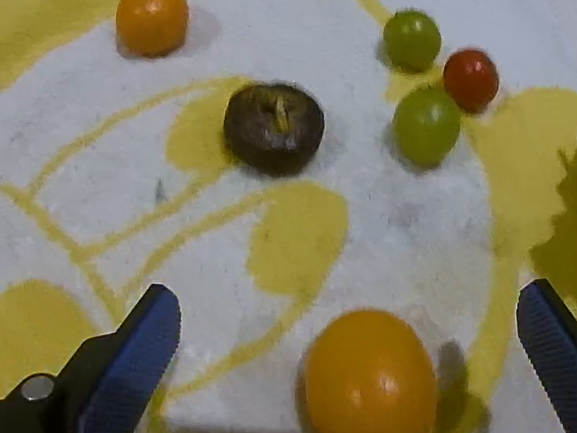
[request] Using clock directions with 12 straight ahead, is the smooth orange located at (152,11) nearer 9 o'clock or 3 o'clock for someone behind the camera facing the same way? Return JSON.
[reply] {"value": "9 o'clock"}
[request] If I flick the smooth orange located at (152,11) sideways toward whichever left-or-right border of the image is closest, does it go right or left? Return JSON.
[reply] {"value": "left"}
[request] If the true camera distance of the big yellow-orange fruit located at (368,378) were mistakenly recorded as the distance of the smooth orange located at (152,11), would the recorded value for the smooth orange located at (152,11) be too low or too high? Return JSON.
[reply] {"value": "too low"}
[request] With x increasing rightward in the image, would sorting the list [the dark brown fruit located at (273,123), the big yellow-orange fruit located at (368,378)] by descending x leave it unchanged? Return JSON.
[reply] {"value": "no"}
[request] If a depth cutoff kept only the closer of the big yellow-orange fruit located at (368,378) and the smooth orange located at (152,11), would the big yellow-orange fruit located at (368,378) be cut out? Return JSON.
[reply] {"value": "no"}
